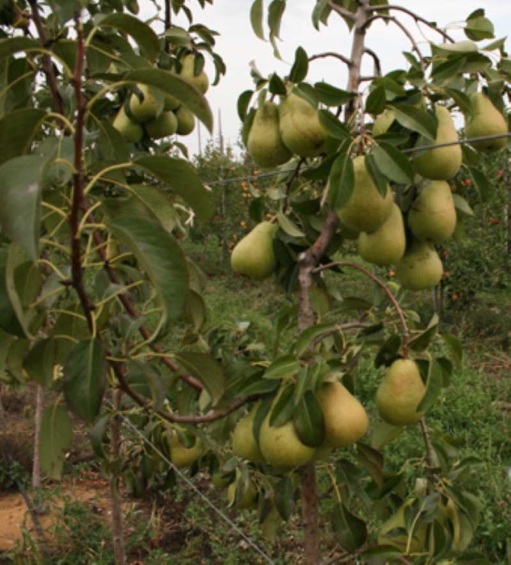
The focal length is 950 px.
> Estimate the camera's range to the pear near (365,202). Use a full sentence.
In this image, the depth of the pear near (365,202) is roughly 1136 millimetres.
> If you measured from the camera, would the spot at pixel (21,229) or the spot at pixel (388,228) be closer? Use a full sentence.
Depth-wise, of the spot at pixel (21,229) and the spot at pixel (388,228), the nearer is the spot at pixel (21,229).
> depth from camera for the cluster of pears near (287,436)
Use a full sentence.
The distance from the camera to the cluster of pears near (287,436) is 1150 millimetres.
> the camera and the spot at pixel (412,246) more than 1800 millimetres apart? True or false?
False.
